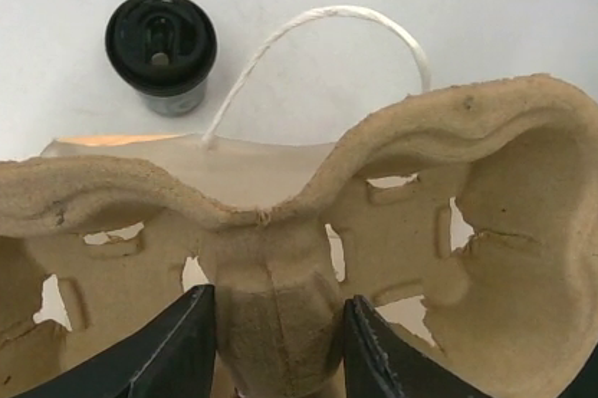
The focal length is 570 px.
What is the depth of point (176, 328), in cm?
11.2
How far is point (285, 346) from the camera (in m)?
0.14
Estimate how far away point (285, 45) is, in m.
0.57
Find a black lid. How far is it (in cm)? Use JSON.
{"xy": [161, 42], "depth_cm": 44.8}
